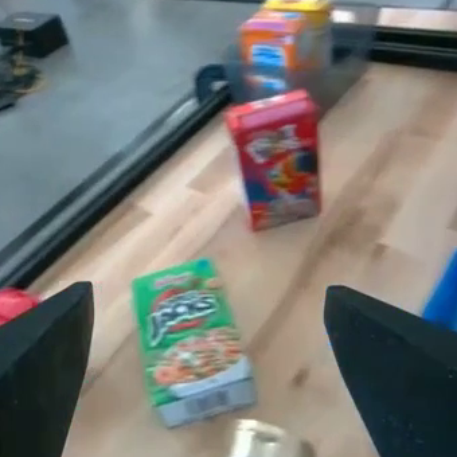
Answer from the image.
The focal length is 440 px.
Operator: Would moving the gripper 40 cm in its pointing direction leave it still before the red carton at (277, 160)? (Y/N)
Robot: N
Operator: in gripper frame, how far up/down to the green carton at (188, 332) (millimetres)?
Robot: Shift 140 mm down.
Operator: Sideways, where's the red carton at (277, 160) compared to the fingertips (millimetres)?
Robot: Just about 86 mm right.
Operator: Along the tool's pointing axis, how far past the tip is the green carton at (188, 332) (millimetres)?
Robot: Estimated 194 mm.
